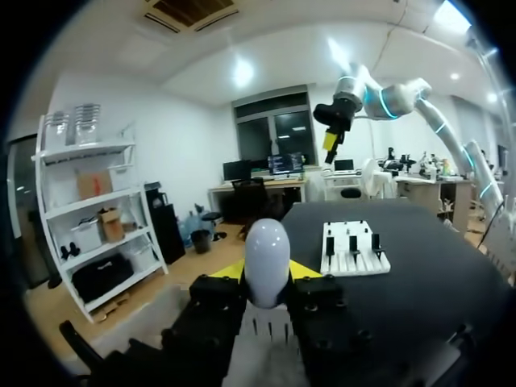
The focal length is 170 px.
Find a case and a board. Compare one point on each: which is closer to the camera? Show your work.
Case: pixel (266, 260), depth ≈ 8.4 cm
Board: pixel (354, 252), depth ≈ 33.4 cm
Compare the depths: 8.4 < 33.4
Answer: case
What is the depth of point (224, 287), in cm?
7.4
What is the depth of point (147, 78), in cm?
152.2
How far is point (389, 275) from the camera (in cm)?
24.5
